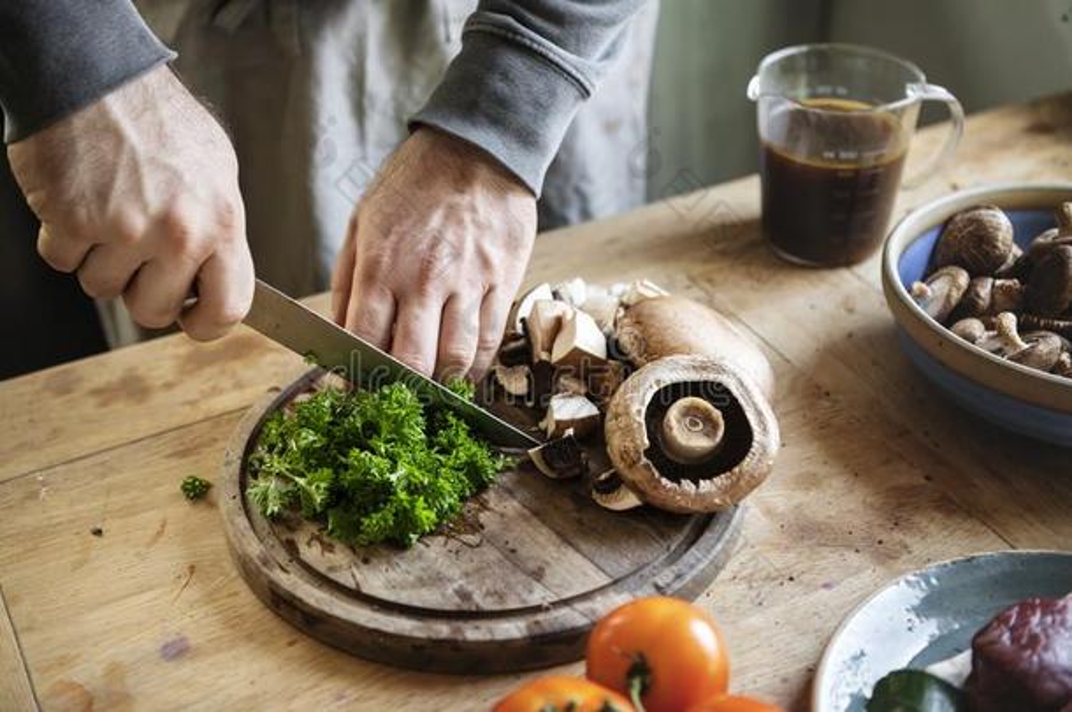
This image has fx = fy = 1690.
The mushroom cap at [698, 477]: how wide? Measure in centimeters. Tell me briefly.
The mushroom cap at [698, 477]: about 9.1 cm.
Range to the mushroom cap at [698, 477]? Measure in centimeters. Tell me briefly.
Estimated at 89.1 cm.
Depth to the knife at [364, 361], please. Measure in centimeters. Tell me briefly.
About 94.8 cm from the camera.
